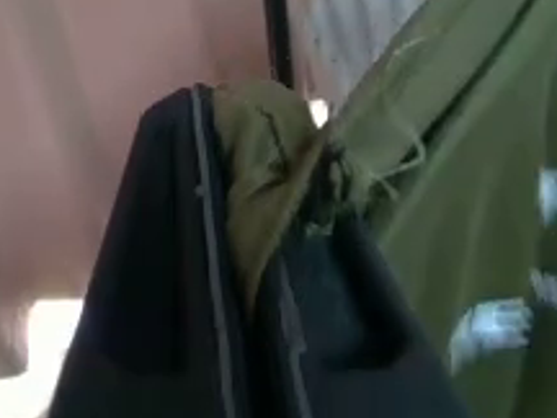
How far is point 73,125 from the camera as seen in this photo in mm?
995

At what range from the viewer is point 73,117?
3.242ft

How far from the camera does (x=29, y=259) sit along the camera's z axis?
1079 millimetres

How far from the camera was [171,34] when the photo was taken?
1.03 meters

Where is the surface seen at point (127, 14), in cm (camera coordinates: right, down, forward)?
(-17.8, -22.8, 96.0)

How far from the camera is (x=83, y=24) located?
3.041ft

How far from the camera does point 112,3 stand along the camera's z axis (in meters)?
0.94

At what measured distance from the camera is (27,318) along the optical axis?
45.30 inches

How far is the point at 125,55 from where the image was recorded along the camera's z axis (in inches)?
39.23

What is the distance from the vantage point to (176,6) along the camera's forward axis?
1.00 m
